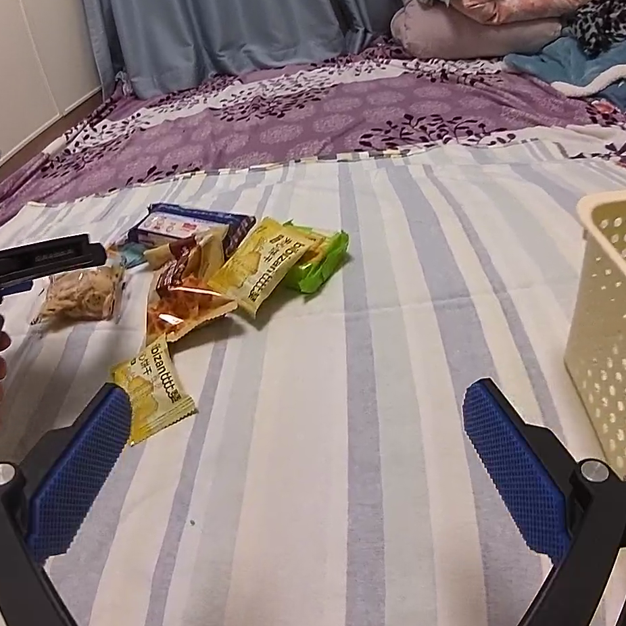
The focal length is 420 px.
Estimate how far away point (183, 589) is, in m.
0.154
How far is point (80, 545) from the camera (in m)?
0.176
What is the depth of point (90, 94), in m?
1.363
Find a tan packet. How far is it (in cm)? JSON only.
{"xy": [259, 263], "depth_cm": 31.3}
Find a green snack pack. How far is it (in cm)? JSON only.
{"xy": [307, 276], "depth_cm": 31.5}
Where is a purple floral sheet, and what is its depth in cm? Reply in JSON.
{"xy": [372, 102], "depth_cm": 94.7}
